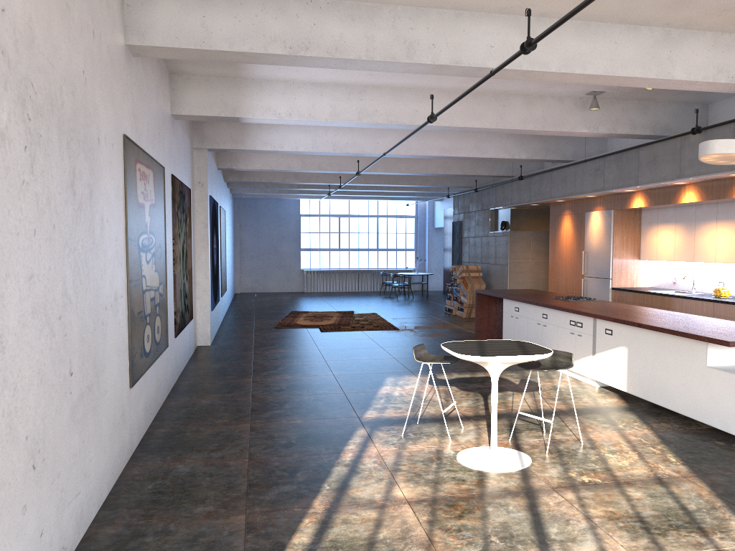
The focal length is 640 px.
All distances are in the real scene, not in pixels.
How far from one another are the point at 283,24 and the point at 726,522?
516 cm

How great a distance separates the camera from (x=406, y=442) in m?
5.79

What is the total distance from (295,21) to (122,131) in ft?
5.80

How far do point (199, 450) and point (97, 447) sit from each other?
132 centimetres

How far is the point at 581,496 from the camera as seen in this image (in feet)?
14.9

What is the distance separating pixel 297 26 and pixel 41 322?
358cm

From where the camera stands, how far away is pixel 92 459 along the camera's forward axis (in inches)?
163

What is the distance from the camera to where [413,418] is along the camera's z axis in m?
6.59

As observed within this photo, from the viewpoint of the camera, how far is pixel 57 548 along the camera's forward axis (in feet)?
11.2

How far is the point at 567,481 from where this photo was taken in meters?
4.84

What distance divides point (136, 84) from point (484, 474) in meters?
4.59

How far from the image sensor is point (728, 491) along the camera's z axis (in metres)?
4.65

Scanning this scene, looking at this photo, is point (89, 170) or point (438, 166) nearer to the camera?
point (89, 170)

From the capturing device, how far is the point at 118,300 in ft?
16.3

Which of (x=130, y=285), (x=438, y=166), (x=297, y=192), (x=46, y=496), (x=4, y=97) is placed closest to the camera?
(x=4, y=97)

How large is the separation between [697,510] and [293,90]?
679cm

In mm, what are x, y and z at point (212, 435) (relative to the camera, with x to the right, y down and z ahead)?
(-1713, 1377, 5971)

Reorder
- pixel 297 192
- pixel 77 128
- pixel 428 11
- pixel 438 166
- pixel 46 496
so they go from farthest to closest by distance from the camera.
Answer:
pixel 297 192 > pixel 438 166 > pixel 428 11 > pixel 77 128 > pixel 46 496

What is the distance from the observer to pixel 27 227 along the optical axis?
302cm

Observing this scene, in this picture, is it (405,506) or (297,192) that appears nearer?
(405,506)

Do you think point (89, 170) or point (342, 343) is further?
point (342, 343)

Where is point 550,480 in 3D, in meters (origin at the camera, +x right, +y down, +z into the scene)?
(1.19, 1.46, 4.86)

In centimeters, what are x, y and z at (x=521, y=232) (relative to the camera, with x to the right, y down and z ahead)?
(298, -133, 1494)
